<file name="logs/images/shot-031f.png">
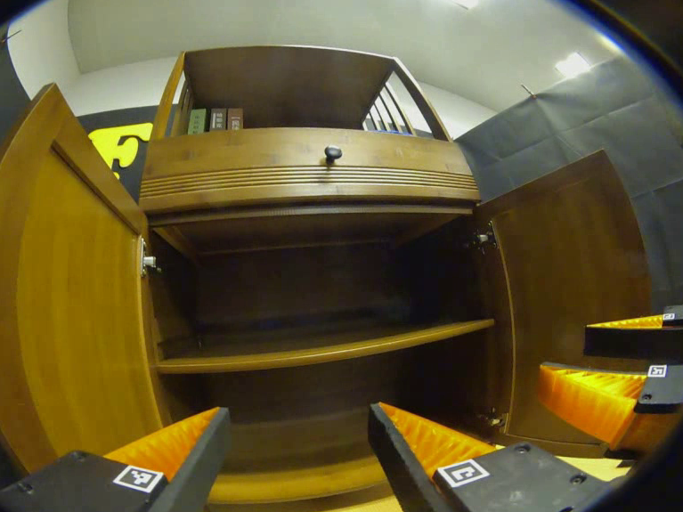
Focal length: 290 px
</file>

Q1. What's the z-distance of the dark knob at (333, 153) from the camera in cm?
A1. 40.4

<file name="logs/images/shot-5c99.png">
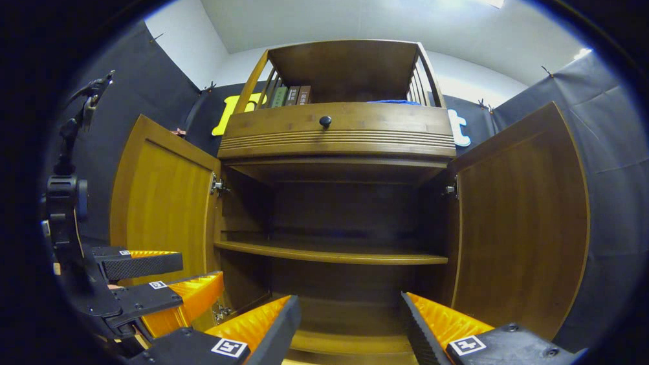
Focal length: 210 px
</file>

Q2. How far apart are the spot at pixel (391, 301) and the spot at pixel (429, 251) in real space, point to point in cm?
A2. 36.5

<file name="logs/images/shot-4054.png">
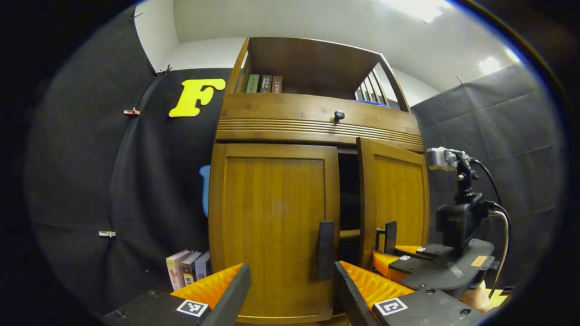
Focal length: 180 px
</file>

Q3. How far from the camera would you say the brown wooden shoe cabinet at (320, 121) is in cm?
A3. 41.8

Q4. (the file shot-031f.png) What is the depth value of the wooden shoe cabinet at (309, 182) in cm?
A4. 39.7

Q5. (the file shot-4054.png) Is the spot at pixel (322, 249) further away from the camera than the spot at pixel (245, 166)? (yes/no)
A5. No.

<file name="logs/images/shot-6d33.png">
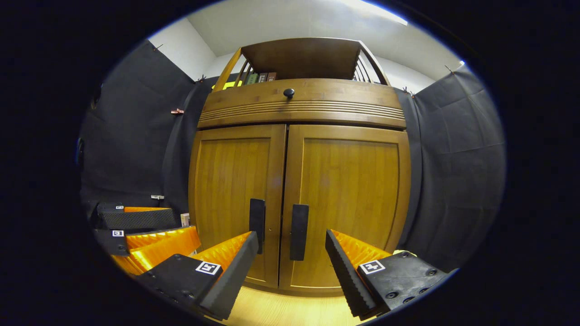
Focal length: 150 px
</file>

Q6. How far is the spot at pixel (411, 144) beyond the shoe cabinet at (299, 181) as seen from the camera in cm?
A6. 50.3

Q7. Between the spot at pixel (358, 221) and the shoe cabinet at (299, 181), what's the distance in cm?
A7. 15.9

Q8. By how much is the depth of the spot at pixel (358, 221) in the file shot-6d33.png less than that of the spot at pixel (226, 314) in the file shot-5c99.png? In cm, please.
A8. 16.0

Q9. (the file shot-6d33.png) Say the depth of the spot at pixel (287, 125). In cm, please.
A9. 32.0

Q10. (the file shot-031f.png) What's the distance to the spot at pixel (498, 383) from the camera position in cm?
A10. 42.4

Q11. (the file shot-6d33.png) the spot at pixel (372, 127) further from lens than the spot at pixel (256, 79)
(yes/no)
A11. No.

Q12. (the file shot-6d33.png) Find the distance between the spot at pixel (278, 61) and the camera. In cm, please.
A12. 58.9

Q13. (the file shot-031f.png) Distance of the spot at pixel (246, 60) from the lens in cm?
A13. 55.6

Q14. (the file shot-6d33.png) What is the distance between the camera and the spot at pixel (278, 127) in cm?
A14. 31.2

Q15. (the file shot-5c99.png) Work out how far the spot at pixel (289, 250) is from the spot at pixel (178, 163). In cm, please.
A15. 32.6

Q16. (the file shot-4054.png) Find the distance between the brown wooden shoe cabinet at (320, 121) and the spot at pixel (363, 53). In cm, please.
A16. 55.0

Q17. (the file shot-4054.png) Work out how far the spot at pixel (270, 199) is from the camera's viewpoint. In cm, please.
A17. 36.0

